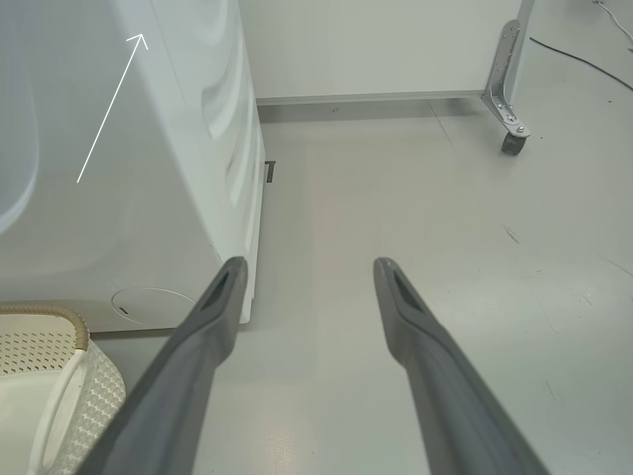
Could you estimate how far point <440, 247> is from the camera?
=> 57.0 cm
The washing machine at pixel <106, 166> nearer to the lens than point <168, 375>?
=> No
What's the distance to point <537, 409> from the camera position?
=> 39.8 cm
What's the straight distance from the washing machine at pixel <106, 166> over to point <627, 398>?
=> 61.8 cm
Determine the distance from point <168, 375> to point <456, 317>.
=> 48.8 cm
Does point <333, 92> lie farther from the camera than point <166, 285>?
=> Yes
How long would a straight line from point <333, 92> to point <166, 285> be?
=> 63.3 cm
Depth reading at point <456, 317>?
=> 48.1 cm
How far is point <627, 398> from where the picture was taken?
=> 40.3 cm
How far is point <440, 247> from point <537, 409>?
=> 26.0 cm
